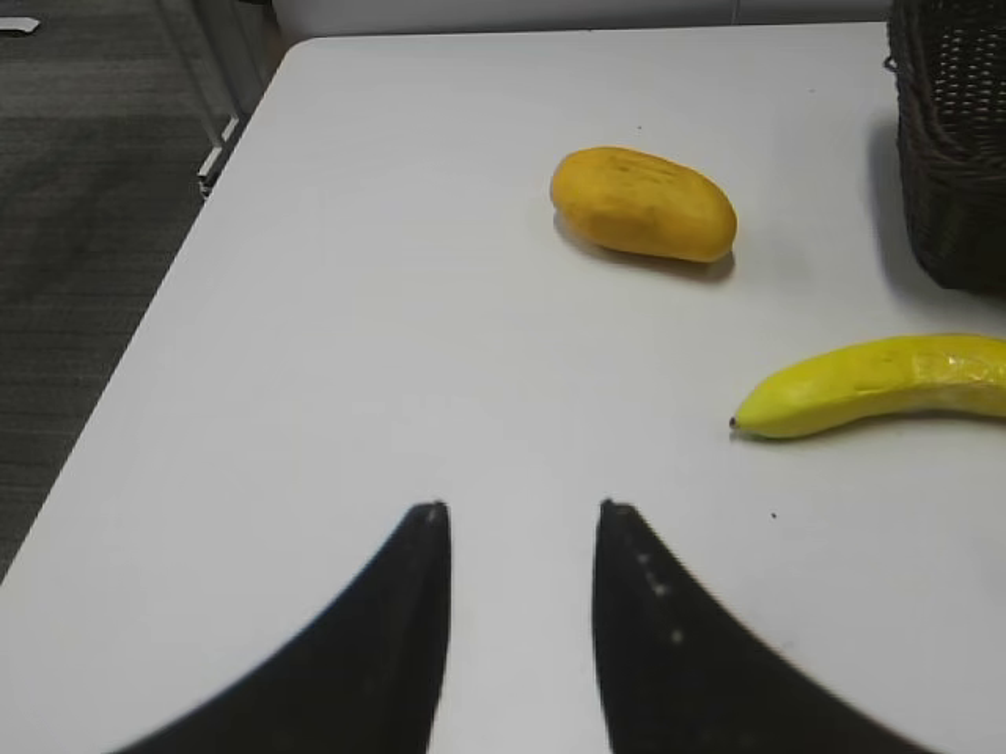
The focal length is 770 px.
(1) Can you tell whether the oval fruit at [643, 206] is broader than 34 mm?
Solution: Yes.
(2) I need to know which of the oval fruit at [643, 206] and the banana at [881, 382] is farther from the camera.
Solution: The oval fruit.
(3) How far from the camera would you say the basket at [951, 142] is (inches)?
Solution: ~14.0 in.
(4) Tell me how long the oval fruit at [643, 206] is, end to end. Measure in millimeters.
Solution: ~103 mm.
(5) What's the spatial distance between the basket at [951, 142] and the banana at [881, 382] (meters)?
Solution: ~0.116 m.
